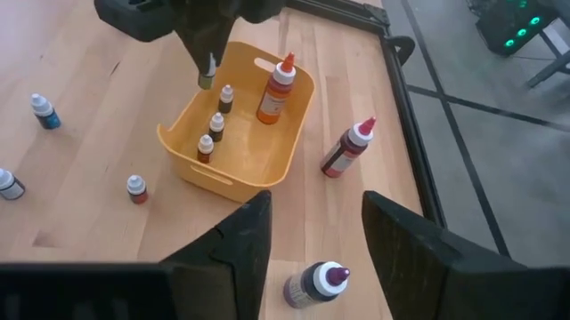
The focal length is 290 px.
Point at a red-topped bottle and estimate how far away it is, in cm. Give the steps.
Position in the image: (357, 137)
Edge pixels: (340, 138), (359, 154)
Apparent size = √((359 − 340)² + (154 − 138)²) = 25 px
Actual size ≈ 3.2 cm
Distance from the camera = focal length × actual size ÷ apparent size = 290 × 3.2 ÷ 25 = 37.1 cm
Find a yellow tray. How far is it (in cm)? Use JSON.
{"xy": [252, 156], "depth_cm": 39.9}
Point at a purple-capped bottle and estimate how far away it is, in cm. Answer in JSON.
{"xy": [313, 287], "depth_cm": 25.8}
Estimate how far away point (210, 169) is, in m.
0.299
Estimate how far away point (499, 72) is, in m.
2.667
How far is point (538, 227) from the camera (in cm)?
171.6
